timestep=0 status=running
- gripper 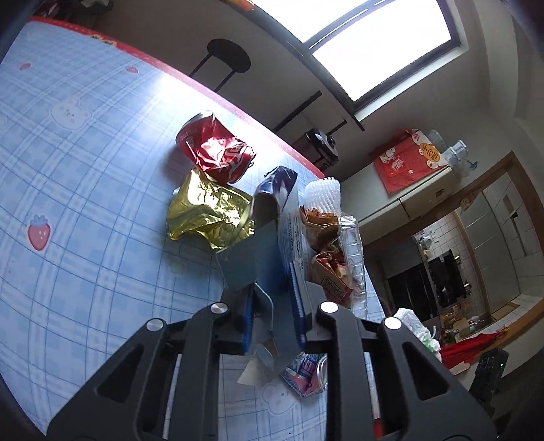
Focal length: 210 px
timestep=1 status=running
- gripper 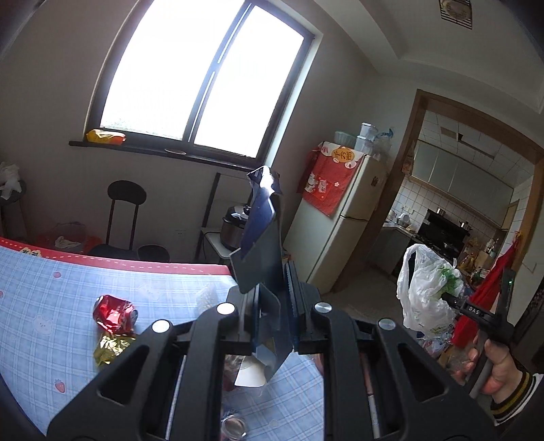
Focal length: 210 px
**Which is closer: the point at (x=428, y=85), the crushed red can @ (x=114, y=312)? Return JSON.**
{"answer": "crushed red can @ (x=114, y=312)"}

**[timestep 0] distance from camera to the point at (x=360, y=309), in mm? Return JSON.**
{"answer_mm": 260}

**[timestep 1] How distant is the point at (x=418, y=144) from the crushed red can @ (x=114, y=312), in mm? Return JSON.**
{"answer_mm": 3990}

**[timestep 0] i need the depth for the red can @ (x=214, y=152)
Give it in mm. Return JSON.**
{"answer_mm": 250}

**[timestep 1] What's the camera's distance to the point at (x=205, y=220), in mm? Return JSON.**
{"answer_mm": 1535}

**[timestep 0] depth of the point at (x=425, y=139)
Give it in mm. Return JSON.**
{"answer_mm": 1276}

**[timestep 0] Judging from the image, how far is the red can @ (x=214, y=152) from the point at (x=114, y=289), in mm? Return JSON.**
{"answer_mm": 195}

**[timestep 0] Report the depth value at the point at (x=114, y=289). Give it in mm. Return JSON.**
{"answer_mm": 120}

